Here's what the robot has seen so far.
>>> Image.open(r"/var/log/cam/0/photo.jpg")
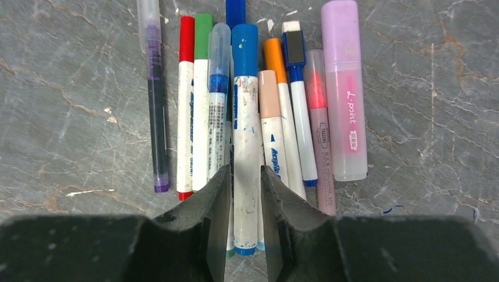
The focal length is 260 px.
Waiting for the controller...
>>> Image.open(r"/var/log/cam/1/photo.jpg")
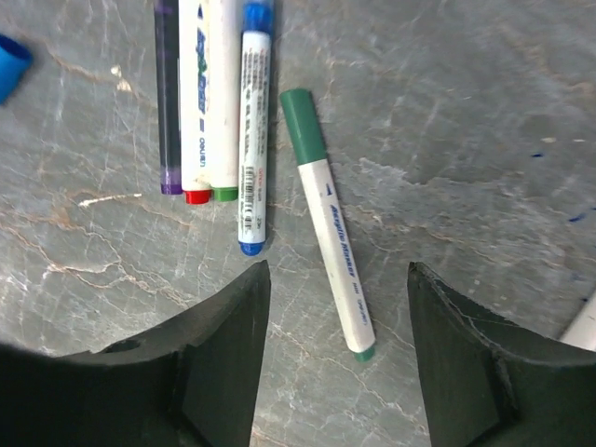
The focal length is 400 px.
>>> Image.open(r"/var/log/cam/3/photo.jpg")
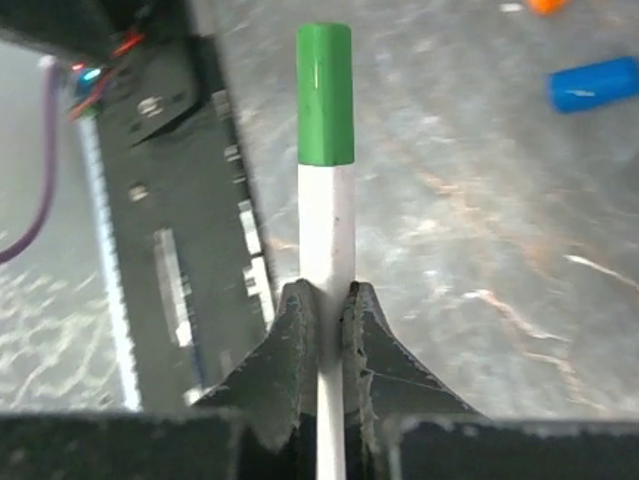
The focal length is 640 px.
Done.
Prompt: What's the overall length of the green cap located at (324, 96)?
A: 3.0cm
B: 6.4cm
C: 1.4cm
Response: A

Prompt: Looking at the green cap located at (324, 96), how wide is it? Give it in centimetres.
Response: 1.2cm

